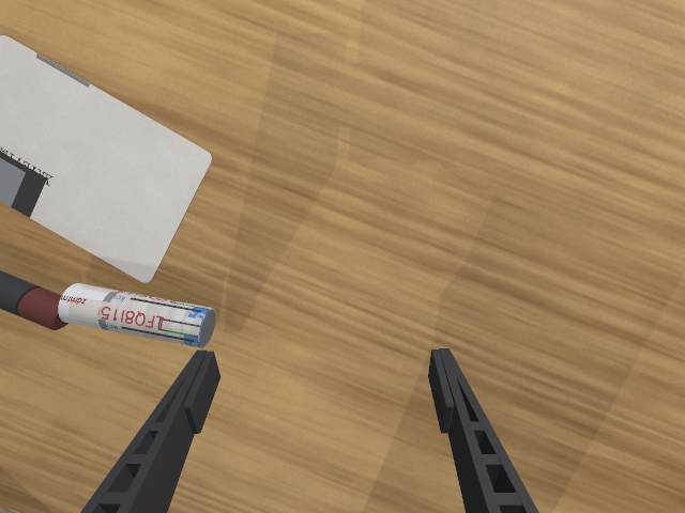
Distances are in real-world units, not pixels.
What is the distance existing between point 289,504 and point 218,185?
0.412 feet

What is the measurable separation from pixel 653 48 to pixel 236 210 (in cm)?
14.7

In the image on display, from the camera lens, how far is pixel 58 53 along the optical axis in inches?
5.30

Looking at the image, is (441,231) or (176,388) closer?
(176,388)

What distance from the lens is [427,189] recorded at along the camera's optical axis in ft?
0.435

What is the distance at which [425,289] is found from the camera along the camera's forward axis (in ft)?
0.449

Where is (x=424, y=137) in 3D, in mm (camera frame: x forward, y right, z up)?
(131, 28, 40)

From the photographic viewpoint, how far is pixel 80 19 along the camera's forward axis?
5.23 inches

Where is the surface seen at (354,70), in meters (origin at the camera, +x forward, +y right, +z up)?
(0.129, 0.004, 0.063)

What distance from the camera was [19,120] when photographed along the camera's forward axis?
138mm

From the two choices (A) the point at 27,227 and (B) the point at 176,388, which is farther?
(A) the point at 27,227

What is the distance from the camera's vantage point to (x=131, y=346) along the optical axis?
147mm

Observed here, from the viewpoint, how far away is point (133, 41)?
0.435 feet

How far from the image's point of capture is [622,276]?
13.2 centimetres

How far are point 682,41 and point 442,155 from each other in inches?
3.21

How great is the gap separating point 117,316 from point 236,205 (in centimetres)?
5.5
